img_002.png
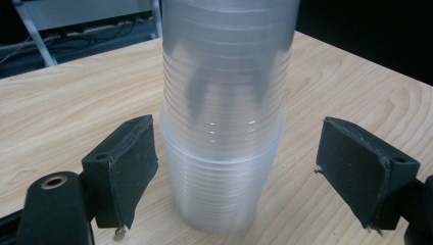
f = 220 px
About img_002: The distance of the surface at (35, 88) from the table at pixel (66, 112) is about 0.077 meters.
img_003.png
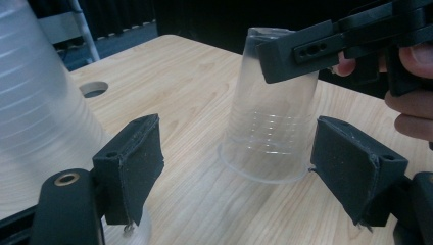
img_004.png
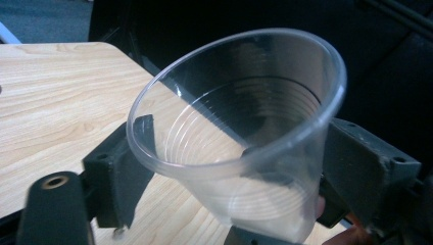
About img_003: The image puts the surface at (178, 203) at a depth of 0.208 meters.
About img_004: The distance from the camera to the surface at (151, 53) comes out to 1.277 meters.
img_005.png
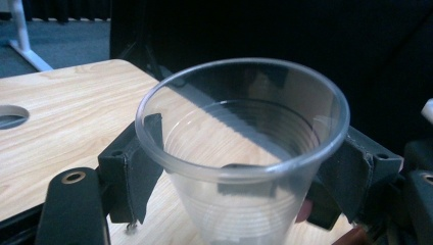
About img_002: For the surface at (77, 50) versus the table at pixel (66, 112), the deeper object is the surface at (77, 50).
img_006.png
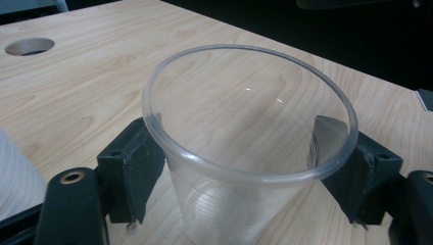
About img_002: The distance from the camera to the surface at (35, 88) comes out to 0.289 meters.
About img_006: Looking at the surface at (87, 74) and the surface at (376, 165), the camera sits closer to the surface at (376, 165).
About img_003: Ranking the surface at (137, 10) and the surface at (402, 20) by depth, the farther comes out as the surface at (137, 10).
